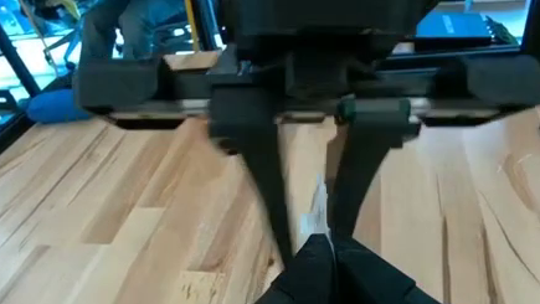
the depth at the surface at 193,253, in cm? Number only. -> 37.9
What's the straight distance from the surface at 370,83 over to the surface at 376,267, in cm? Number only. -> 10.5
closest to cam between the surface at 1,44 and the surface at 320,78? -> surface at 320,78
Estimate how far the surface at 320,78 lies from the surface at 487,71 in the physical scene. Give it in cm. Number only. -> 6.6
